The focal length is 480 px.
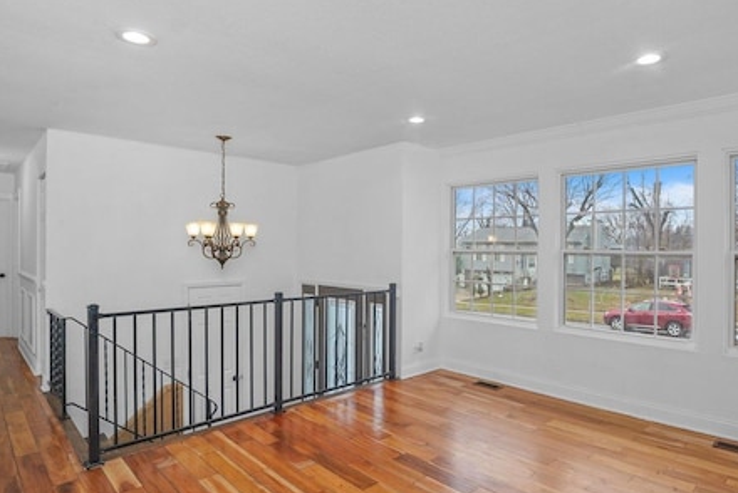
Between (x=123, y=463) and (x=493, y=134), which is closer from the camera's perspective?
(x=123, y=463)

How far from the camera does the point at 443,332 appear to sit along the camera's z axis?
17.6 feet

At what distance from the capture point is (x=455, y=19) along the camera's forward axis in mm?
2291

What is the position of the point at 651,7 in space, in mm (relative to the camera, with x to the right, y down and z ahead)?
(1312, -1108, 2069)

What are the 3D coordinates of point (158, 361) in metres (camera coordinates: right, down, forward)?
(-2.23, 1.24, 5.52)

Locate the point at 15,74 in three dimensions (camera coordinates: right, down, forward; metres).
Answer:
(-2.21, -1.09, 3.34)

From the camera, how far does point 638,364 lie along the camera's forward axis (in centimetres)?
373

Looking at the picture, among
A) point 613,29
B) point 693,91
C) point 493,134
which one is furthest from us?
point 493,134

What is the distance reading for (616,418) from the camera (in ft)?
12.1

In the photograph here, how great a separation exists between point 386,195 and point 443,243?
0.87 m

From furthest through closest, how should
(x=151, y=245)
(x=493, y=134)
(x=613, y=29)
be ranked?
1. (x=151, y=245)
2. (x=493, y=134)
3. (x=613, y=29)

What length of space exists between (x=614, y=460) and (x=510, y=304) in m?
2.02

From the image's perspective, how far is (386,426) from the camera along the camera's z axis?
3698 mm

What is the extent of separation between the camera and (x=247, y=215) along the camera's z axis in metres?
6.26

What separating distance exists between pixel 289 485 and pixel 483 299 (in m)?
2.92

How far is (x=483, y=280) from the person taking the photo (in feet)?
16.8

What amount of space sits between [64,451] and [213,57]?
9.13 ft

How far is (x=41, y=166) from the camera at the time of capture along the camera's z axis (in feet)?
17.4

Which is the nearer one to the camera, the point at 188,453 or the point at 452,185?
the point at 188,453

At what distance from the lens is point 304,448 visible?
11.1ft

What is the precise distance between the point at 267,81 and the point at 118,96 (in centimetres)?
125

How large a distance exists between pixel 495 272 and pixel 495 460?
2282 millimetres

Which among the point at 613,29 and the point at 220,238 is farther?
the point at 220,238
